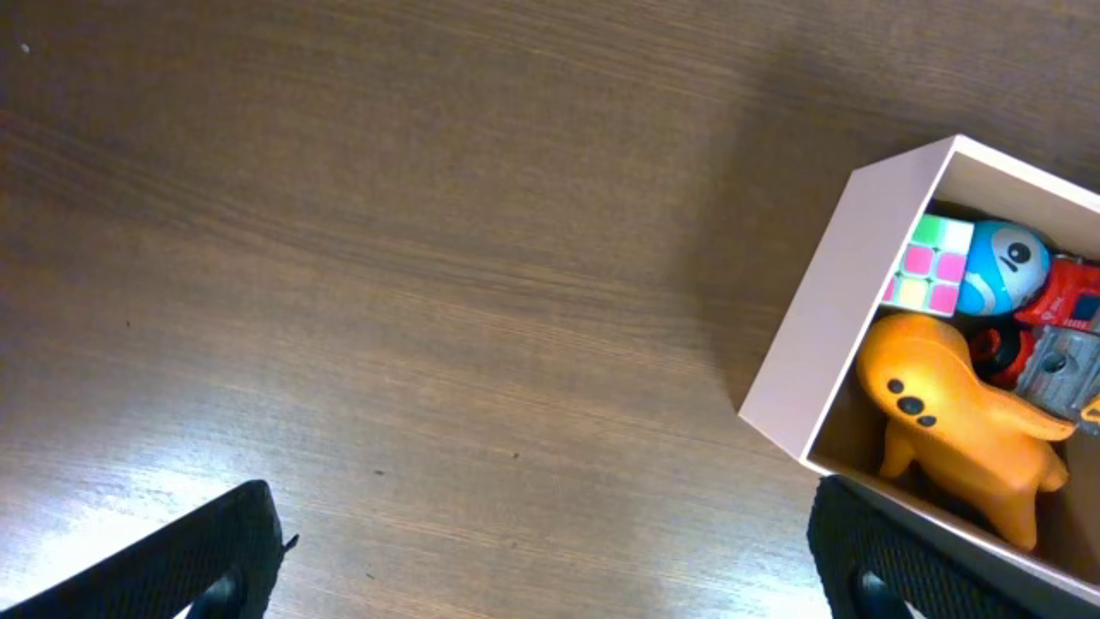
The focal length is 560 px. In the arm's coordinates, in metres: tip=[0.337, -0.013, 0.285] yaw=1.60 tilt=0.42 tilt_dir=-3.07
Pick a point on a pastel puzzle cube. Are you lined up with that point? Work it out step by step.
Pastel puzzle cube: pixel (930, 269)
Spot straight below the gripper: (559, 344)
Error right in the image ≈ 0.220 m
Error up in the image ≈ 0.054 m
Image right, in the arm's axes = (cos(yaw), sin(yaw)) = (cos(1.60), sin(1.60)) = (-0.029, 1.000)
Image up, in the arm's axes = (-sin(yaw), cos(yaw)) = (-1.000, -0.029)
Move = error right × image right + error up × image up = 0.220 × (-0.029, 1.000) + 0.054 × (-1.000, -0.029) = (-0.060, 0.218) m
New position = tip + move = (0.337, -0.013) + (-0.060, 0.218) = (0.277, 0.205) m
Length of the move = √((-0.060)² + 0.218²) = 0.226 m
Lined up (within 0.02 m)? 0.226 ≥ 0.02, so no
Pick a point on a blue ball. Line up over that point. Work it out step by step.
Blue ball: pixel (1009, 257)
Spot straight below the gripper: (559, 344)
Error right in the image ≈ 0.265 m
Error up in the image ≈ 0.061 m
Image right, in the arm's axes = (cos(yaw), sin(yaw)) = (cos(1.60), sin(1.60)) = (-0.029, 1.000)
Image up, in the arm's axes = (-sin(yaw), cos(yaw)) = (-1.000, -0.029)
Move = error right × image right + error up × image up = 0.265 × (-0.029, 1.000) + 0.061 × (-1.000, -0.029) = (-0.069, 0.263) m
New position = tip + move = (0.337, -0.013) + (-0.069, 0.263) = (0.268, 0.250) m
Length of the move = √((-0.069)² + 0.263²) = 0.272 m
Lined up to begin with (within 0.02 m)? 0.272 ≥ 0.02, so no
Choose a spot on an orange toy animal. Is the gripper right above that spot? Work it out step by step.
Orange toy animal: pixel (965, 429)
Spot straight below the gripper: (559, 344)
Error right in the image ≈ 0.237 m
Error up in the image ≈ -0.039 m
Image right, in the arm's axes = (cos(yaw), sin(yaw)) = (cos(1.60), sin(1.60)) = (-0.029, 1.000)
Image up, in the arm's axes = (-sin(yaw), cos(yaw)) = (-1.000, -0.029)
Move = error right × image right + error up × image up = 0.237 × (-0.029, 1.000) + (-0.039) × (-1.000, -0.029) = (0.032, 0.238) m
New position = tip + move = (0.337, -0.013) + (0.032, 0.238) = (0.369, 0.225) m
Length of the move = √(0.032² + 0.238²) = 0.240 m
Lined up (within 0.02 m)? 0.240 ≥ 0.02, so no
